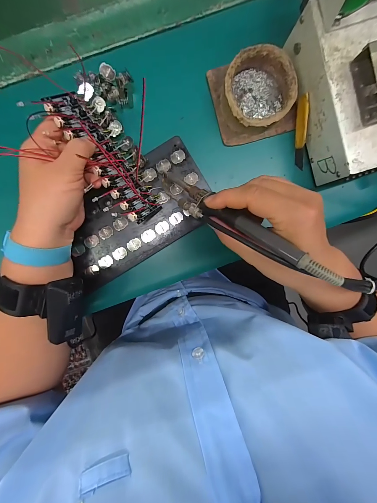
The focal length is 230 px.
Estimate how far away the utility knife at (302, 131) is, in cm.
29.1
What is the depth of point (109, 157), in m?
0.270
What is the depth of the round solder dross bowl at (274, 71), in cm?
28.3
